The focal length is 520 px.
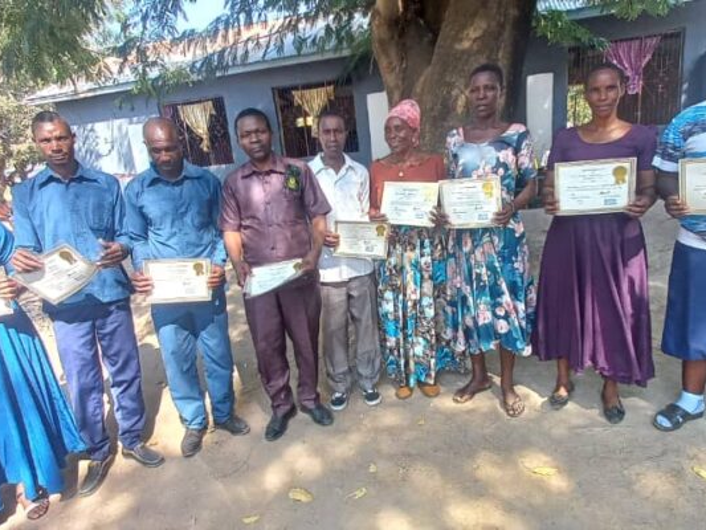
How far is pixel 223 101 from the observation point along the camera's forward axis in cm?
1133

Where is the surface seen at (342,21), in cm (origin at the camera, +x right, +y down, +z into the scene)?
(-14, -328, 702)

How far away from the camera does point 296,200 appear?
3.05 meters

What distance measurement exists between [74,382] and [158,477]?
74 centimetres

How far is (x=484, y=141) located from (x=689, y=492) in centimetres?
205

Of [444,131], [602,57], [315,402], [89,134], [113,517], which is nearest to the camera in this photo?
[113,517]

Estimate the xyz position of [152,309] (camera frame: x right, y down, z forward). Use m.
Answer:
(-1.19, 0.26, 3.07)

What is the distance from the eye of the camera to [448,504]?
8.45 ft

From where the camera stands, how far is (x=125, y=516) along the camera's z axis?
277cm

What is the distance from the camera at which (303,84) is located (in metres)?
10.6

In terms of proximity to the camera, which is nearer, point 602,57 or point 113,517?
point 113,517

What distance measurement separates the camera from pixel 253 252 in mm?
3039

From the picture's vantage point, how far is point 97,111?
1266 cm

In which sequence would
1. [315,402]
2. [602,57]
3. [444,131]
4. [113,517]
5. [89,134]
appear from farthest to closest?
[89,134] > [602,57] > [444,131] > [315,402] > [113,517]

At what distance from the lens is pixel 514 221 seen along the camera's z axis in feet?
10.0

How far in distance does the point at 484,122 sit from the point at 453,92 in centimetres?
148

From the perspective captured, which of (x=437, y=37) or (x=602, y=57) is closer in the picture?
(x=437, y=37)

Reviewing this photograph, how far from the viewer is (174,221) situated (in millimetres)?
2953

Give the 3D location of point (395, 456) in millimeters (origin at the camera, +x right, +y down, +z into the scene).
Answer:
(243, 1099, 2981)

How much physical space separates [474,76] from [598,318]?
1.56 m

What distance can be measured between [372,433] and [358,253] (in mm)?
1122

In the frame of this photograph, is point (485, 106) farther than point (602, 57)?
No

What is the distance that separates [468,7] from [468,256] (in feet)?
7.96
